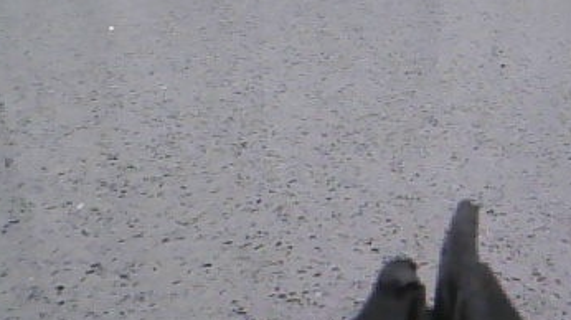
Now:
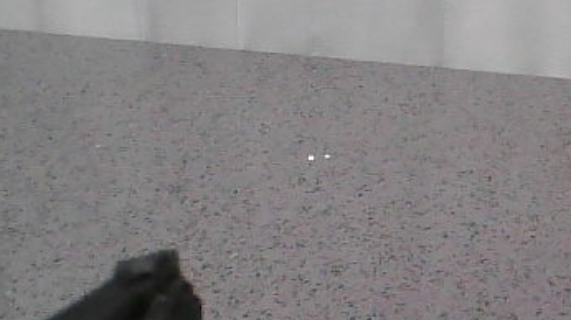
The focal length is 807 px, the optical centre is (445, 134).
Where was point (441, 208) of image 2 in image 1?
[454, 4]
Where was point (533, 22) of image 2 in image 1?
out of view
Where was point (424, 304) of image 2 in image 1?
[442, 49]
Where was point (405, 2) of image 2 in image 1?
out of view
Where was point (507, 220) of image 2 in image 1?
[518, 11]
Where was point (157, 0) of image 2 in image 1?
out of view
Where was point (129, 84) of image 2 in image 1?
out of view
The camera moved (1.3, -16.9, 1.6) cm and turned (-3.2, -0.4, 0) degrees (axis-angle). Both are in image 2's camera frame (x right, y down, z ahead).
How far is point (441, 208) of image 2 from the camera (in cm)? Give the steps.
Same point in image 1: (454, 4)
Lens distortion: small
Corrected for the turn = (454, 4) rotated by (3.2, 0.4, 0) degrees = (460, -43)
Shift in y = -43 − 208 = -251 px
Pixels from centre = -43 − 134 = -177 px
Depth = (focal length × move down − pixels from centre × move ahead) ÷ shift = (807 × (-16.9) − (-177) × 1.6) ÷ (-251) = (-13638.3 − (-283.2)) ÷ (-251) = -13355.1 ÷ (-251) = 53.2 cm
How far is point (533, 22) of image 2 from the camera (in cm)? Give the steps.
Same point in image 1: out of view, so can't triangulate
Estimated depth ≈ 71.9 cm
